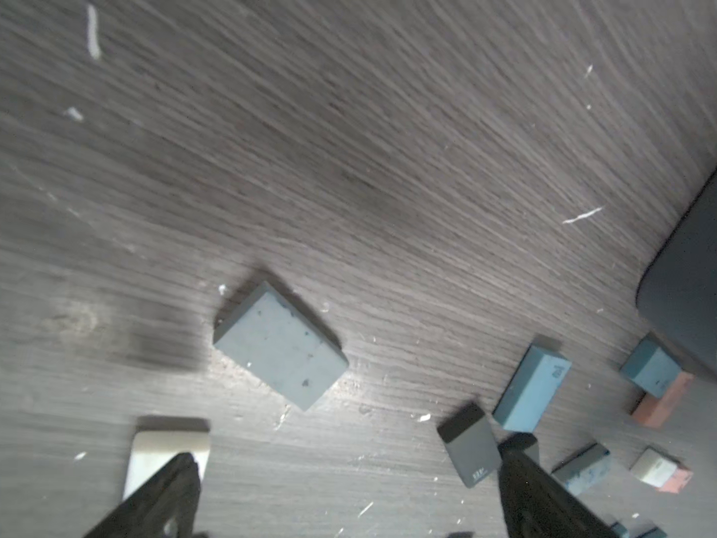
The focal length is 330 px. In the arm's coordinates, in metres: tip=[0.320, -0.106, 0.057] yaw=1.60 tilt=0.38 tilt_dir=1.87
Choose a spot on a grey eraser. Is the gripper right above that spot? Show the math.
Grey eraser: at (281, 345)
Spot straight below the gripper: (310, 399)
Error right in the picture ≈ -0.009 m
Error up in the picture ≈ 0.023 m
Picture right, in the arm's axes = (cos(yaw), sin(yaw)) = (cos(1.60), sin(1.60)) = (-0.029, 1.000)
Picture up, in the arm's axes = (-sin(yaw), cos(yaw)) = (-1.000, -0.029)
Move = error right × picture right + error up × picture up = -0.009 × (-0.029, 1.000) + 0.023 × (-1.000, -0.029) = (-0.023, -0.010) m
New position = tip + move = (0.320, -0.106) + (-0.023, -0.010) = (0.297, -0.116) m
Length of the move = √((-0.023)² + (-0.010)²) = 0.025 m
Lined up (within 0.02 m)? 0.025 ≥ 0.02, so no
